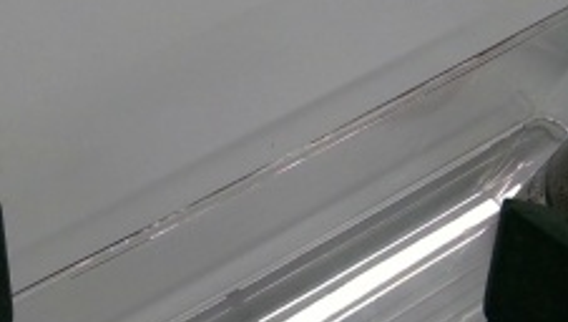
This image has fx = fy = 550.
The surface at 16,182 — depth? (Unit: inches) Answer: ~8.9 in
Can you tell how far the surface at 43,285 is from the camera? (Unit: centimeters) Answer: ~20.4 cm
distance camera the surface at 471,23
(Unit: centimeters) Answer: ~29.2 cm
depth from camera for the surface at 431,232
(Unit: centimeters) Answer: ~22.8 cm
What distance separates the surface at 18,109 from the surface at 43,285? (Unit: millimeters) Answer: ~93 mm
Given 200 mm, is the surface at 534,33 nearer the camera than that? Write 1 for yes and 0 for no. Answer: 0
